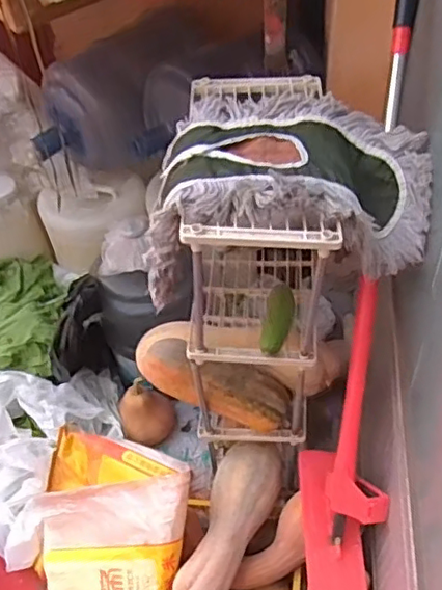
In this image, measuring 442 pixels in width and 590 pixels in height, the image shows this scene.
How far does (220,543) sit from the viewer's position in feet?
3.87

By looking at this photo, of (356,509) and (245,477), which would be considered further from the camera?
(245,477)

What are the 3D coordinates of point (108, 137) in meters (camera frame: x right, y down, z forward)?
(-0.268, -0.370, 1.618)

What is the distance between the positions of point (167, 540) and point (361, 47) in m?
1.10

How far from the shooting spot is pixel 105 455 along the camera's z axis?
1.28m

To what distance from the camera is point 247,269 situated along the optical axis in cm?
127.8

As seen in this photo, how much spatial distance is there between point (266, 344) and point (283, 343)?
0.04m

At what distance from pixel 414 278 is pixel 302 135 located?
0.35 m

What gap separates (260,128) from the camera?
103.7cm

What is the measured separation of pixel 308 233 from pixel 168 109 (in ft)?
2.48

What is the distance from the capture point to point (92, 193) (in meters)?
1.72

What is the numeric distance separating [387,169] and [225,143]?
0.28 metres

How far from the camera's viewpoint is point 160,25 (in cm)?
175.2

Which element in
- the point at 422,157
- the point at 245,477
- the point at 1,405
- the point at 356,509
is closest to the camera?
the point at 422,157

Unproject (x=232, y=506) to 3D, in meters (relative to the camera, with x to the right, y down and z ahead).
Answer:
(0.025, 0.443, 1.253)

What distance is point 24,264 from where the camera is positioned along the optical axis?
5.909 feet

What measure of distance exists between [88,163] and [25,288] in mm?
379

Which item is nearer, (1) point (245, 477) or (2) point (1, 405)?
(1) point (245, 477)

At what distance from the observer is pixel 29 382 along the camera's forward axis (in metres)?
1.56

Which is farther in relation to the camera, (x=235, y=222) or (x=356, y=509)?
(x=356, y=509)

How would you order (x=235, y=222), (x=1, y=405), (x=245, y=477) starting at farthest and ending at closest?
(x=1, y=405) → (x=245, y=477) → (x=235, y=222)

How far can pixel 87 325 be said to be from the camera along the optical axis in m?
1.63

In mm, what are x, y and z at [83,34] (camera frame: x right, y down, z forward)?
(-385, -724, 1956)
